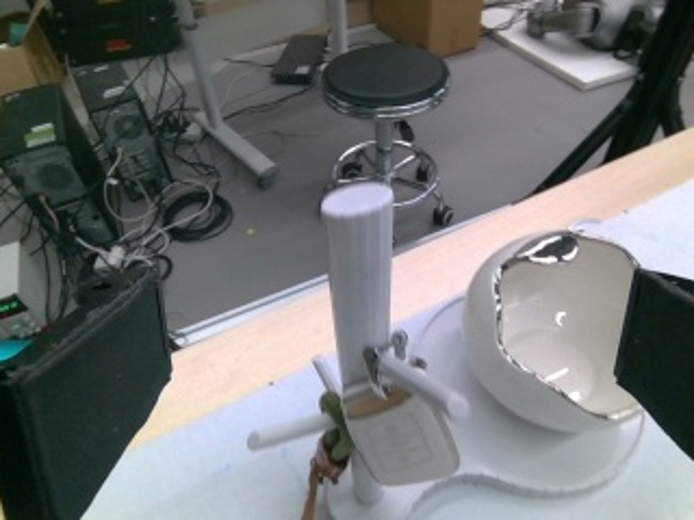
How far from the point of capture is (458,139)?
5.757 ft

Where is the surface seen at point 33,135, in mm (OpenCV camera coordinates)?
(-837, -333, 1244)

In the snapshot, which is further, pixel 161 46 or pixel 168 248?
pixel 161 46

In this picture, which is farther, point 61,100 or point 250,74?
point 250,74

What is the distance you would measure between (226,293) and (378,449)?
116.7cm

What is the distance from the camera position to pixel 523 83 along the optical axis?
78.90 inches

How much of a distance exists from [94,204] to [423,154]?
3.276ft

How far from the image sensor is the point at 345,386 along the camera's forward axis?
0.180 metres

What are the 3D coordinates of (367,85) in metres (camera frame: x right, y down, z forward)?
(0.048, -0.414, 1.115)

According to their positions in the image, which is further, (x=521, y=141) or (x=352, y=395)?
(x=521, y=141)

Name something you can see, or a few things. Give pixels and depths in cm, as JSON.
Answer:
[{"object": "egg-shaped bowl", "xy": [547, 326], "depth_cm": 35.9}]

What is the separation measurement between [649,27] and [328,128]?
133.7 cm

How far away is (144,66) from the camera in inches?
93.40

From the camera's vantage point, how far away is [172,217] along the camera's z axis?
1.512 m

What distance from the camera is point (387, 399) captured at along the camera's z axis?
0.172 m

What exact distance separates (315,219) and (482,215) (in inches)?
20.52

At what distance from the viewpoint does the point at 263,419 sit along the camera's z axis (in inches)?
14.17

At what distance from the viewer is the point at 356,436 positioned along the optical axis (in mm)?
182
